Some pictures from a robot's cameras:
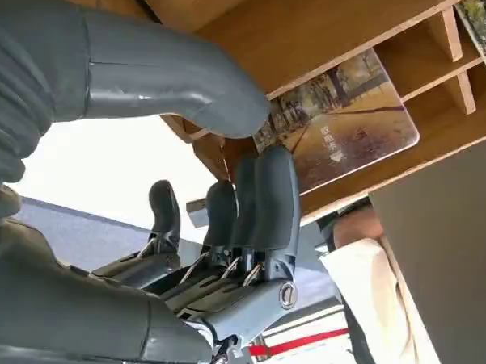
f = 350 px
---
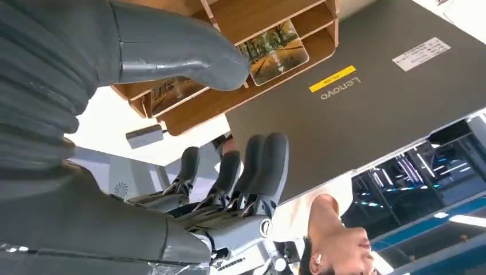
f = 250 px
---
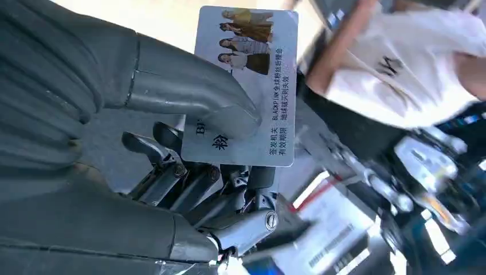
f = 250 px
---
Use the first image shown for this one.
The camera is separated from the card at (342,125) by 13.3 centimetres.
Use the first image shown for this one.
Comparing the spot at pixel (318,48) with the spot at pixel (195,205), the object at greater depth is the spot at pixel (195,205).
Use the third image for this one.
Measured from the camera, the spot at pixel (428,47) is 62.1 centimetres away.
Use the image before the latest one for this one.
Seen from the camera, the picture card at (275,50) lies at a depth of 22.7 centimetres.
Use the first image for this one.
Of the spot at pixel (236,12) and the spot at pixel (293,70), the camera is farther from the spot at pixel (236,12).
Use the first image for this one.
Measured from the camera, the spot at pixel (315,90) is 13.7 centimetres away.
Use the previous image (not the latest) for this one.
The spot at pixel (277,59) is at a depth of 22.7 centimetres.
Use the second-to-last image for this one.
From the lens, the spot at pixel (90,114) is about 37.6 centimetres away.
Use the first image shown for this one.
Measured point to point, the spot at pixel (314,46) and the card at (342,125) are 3.1 centimetres apart.
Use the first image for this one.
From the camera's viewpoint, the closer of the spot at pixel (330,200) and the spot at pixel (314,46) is the spot at pixel (314,46).
